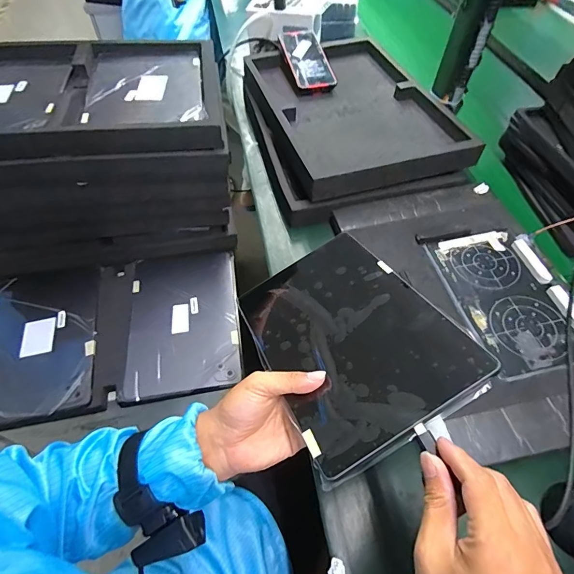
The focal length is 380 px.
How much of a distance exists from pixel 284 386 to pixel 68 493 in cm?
21.8

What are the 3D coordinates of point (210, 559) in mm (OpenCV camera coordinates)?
(-98, 349, 490)

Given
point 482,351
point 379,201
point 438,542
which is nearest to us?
point 438,542

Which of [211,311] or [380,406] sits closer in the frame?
[380,406]

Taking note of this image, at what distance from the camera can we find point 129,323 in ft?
1.973

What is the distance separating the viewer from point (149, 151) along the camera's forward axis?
20.41 inches

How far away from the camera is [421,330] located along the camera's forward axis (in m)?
0.352

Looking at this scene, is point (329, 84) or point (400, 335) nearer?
point (400, 335)

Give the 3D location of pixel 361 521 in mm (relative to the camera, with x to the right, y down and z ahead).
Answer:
(74, 233, 381)

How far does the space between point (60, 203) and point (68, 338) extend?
0.202 m

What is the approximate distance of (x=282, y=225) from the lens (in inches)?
24.20

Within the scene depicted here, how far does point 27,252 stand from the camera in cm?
60.7

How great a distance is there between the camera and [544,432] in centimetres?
39.8

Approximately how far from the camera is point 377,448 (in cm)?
29.8

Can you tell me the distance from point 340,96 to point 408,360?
1.900 feet

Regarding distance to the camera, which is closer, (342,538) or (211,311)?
(342,538)

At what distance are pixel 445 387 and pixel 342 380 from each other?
8.7cm

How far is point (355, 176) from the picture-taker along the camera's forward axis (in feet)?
1.875

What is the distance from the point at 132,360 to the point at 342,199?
0.394m

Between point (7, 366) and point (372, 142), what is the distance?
2.160 feet

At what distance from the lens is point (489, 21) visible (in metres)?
0.563

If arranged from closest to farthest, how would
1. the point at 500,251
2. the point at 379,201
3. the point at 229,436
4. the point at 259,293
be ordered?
the point at 229,436, the point at 259,293, the point at 500,251, the point at 379,201

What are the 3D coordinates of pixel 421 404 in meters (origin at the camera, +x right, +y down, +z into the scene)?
(0.107, 0.093, 0.306)
